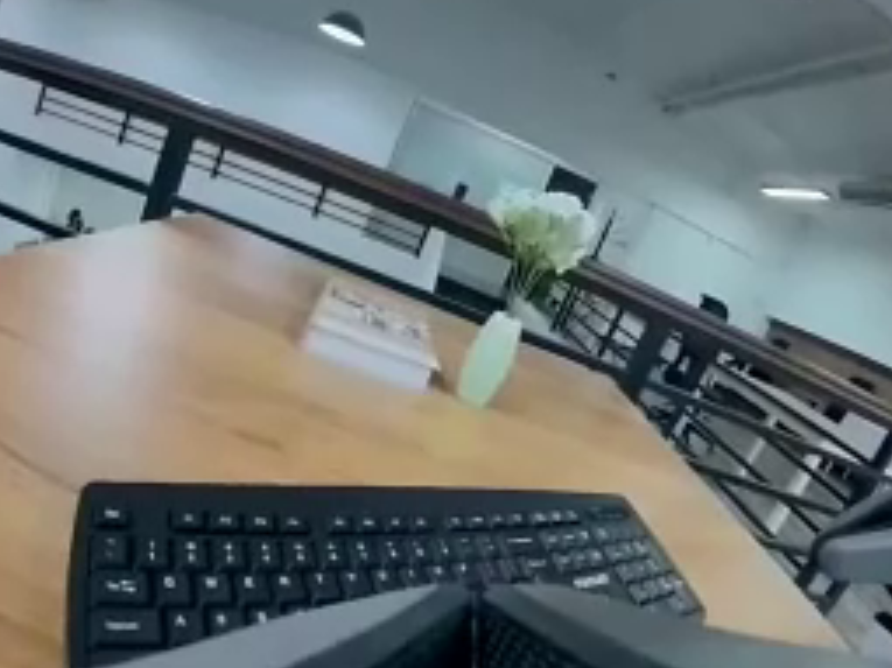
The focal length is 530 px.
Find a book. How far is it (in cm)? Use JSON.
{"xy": [355, 330], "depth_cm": 67.0}
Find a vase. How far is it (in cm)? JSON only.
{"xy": [494, 340], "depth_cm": 67.9}
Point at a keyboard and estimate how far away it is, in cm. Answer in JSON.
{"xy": [176, 564], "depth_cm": 22.6}
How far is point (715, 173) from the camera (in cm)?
642.6
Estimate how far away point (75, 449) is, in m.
0.301
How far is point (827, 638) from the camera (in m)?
0.476
